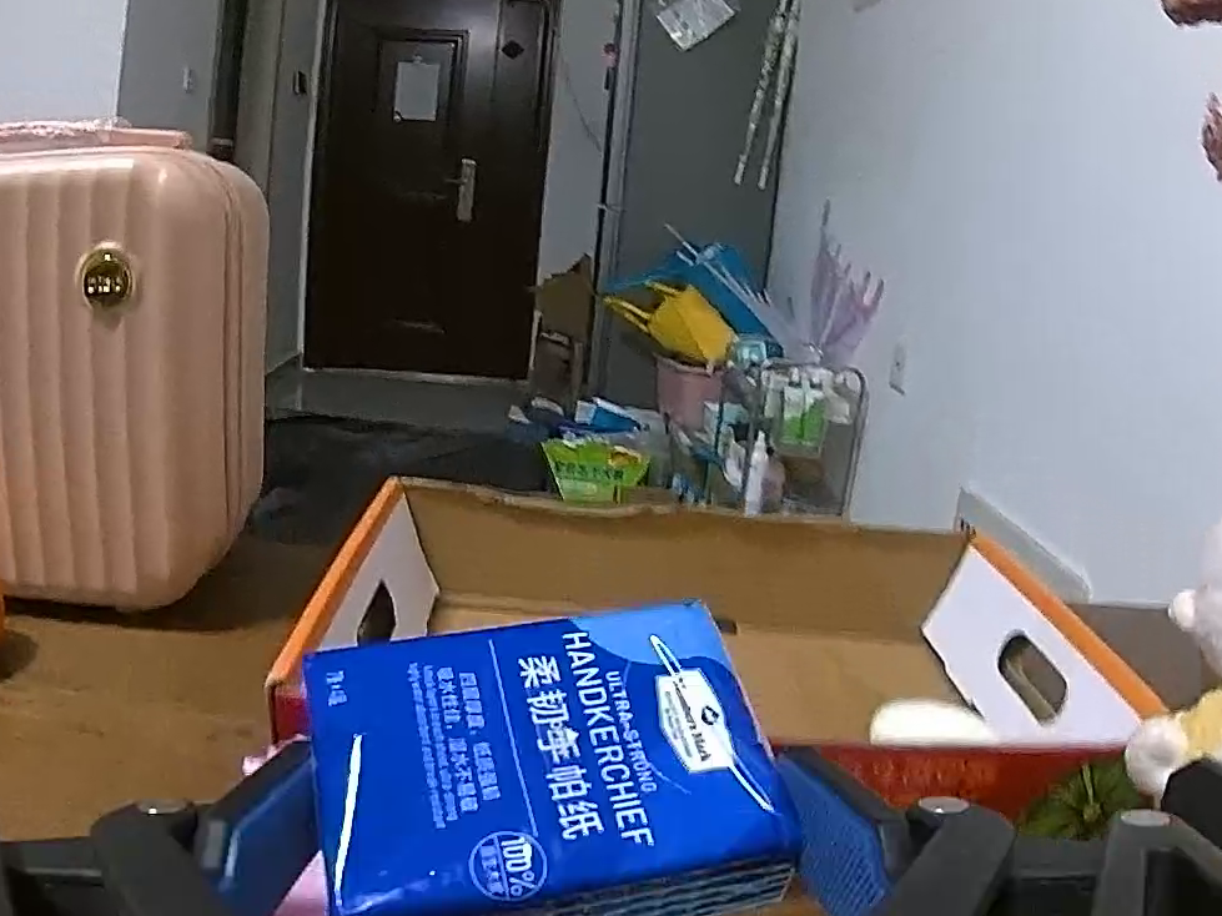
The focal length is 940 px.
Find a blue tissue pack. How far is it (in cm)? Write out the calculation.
Pixel: (531, 788)
Opposite edges: (318, 817), (771, 755)
Apparent size = sqrt((771 - 318)^2 + (817 - 755)^2) = 457 px
True size: about 6.9 cm
Depth = focal length * true size / apparent size = 940 * 6.9 / 457 = 14.2 cm
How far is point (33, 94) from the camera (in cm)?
220.1
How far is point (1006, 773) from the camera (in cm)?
28.3
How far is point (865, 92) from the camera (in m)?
2.022
